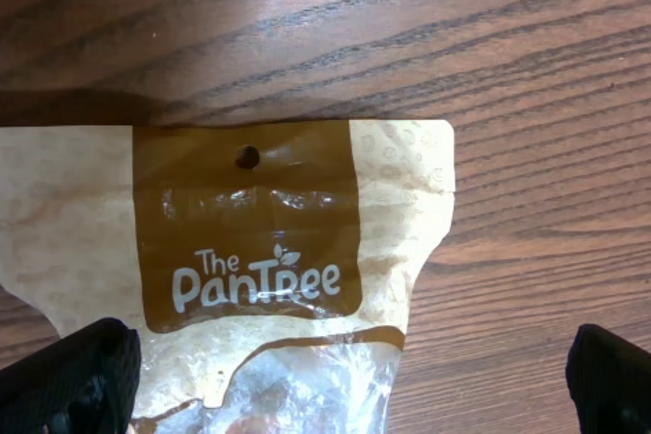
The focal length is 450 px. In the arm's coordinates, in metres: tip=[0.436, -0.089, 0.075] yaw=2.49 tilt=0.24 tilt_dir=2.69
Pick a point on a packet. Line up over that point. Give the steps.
Packet: at (243, 239)
Going straight down, the gripper lands at: (304, 226)
Offset right in the picture ≈ -0.019 m
Offset up in the picture ≈ -0.001 m
Picture right, in the arm's axes = (cos(yaw), sin(yaw)) = (cos(2.49), sin(2.49)) = (-0.795, 0.606)
Picture up, in the arm's axes = (-sin(yaw), cos(yaw)) = (-0.606, -0.795)
Move = offset right × picture right + offset up × picture up = -0.019 × (-0.795, 0.606) + (-0.001) × (-0.606, -0.795) = (0.016, -0.011) m
New position = tip + move = (0.436, -0.089) + (0.016, -0.011) = (0.452, -0.100) m
Length of the move = √(0.016² + (-0.011)²) = 0.019 m
Already lined up (within 0.02 m)? 0.019 < 0.02, so yes
